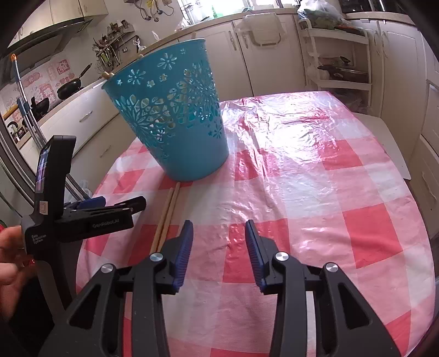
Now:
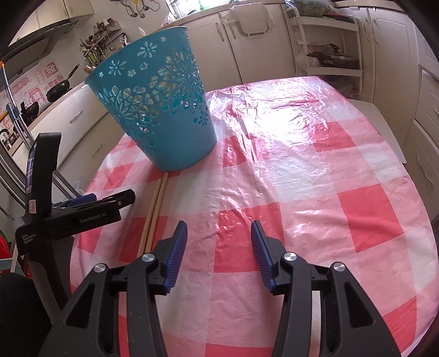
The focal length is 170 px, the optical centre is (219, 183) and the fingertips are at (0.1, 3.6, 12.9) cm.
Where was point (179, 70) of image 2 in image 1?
[197, 83]
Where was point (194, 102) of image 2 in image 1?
[209, 116]
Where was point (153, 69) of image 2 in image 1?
[172, 81]
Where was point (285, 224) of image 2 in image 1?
[292, 239]
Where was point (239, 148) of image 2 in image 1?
[250, 163]
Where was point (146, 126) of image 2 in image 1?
[161, 136]
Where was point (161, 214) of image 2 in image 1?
[172, 223]
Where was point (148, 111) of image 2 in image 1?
[165, 122]
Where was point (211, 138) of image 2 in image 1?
[224, 151]
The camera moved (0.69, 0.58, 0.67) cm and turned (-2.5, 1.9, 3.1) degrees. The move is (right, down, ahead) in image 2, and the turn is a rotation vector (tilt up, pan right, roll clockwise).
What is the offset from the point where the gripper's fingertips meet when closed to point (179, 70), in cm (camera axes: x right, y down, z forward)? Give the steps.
Match in image 1: (197, 83)
Lens distortion: too large to triangulate
Estimated depth ≈ 13.4 cm
Right of the camera ≈ -3.9 cm
Down from the camera ≈ -11.0 cm
Offset = (right, down, depth) - fingertips = (-3.9, -11.0, 13.4) - (0.1, 3.6, 12.9) = (-4.0, -14.6, 0.5) cm
Between the fingers? no
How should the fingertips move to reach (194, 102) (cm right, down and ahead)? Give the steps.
Match in image 1: (209, 116)
Lens distortion: small
Corrected for the turn = (209, 116) rotated by (2.5, -1.9, -3.1) degrees = (199, 108)
Shift in y = 108 - 102 = 6 px, too small to triangulate
Estimated depth ≈ 16.8 cm
Right of the camera ≈ -2.7 cm
Down from the camera ≈ -8.8 cm
Offset = (right, down, depth) - fingertips = (-2.7, -8.8, 16.8) - (0.1, 3.6, 12.9) = (-2.8, -12.4, 3.9) cm
Between the fingers? no
